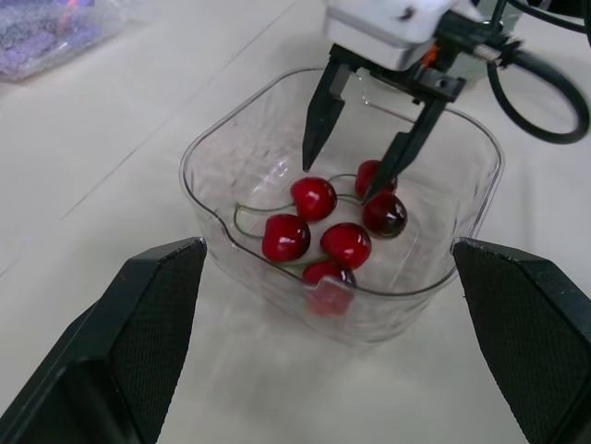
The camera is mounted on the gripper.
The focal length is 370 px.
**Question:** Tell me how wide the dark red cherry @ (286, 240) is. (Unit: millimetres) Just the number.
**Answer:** 30

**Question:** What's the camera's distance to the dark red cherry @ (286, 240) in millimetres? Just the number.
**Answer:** 234

